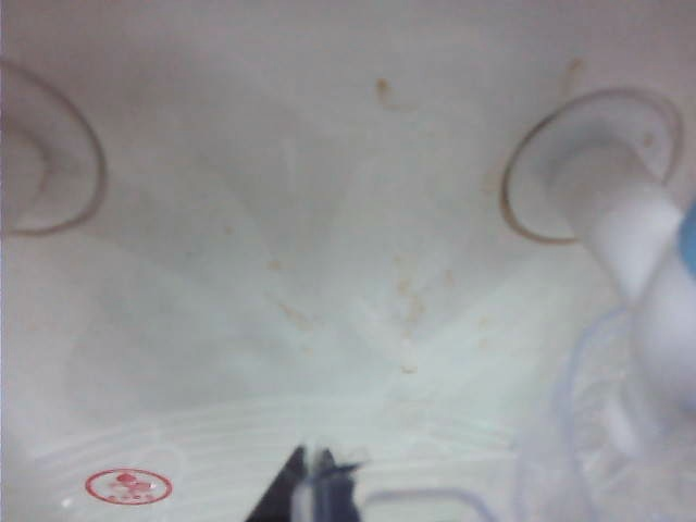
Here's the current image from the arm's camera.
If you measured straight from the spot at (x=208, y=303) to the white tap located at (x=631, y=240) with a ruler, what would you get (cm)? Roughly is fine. Approx. 8 centimetres
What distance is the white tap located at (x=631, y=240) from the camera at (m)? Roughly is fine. Approx. 0.08 metres
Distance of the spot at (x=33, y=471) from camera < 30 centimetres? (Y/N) Y
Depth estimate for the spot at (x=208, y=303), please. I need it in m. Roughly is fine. Approx. 0.11 metres
